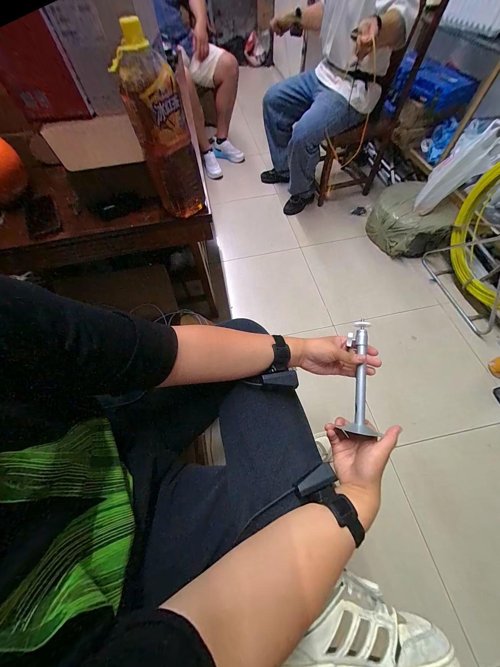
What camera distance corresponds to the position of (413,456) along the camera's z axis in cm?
98.5

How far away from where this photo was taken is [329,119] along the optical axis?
1.224 meters

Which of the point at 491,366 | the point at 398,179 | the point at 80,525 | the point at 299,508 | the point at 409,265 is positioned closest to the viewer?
the point at 80,525

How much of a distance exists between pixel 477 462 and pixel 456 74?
1.911 m

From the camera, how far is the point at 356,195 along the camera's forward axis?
1.816 m

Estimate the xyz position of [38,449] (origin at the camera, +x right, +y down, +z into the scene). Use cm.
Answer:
(-20.1, 11.0, 22.5)

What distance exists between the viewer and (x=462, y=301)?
132.5cm

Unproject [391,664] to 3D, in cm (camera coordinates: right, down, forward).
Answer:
(18.0, 42.0, 30.1)

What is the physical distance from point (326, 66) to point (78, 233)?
4.875ft

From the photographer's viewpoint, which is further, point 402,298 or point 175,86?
point 402,298

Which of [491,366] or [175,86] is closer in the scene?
[175,86]

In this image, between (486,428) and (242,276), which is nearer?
(486,428)

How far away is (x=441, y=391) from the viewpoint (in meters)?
1.112

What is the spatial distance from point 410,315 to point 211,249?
1272mm

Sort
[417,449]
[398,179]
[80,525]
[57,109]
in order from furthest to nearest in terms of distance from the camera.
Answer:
[398,179] → [417,449] → [57,109] → [80,525]

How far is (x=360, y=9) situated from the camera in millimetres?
1035

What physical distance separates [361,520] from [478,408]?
1.141 m

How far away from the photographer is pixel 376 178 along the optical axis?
1.776 meters

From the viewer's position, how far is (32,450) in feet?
0.729

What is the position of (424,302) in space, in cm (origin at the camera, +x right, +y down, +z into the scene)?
(97.2, -17.0, 132.0)

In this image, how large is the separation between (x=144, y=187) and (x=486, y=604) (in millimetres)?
1634

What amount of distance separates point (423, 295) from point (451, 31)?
48.90 inches

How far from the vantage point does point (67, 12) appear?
0.412 meters
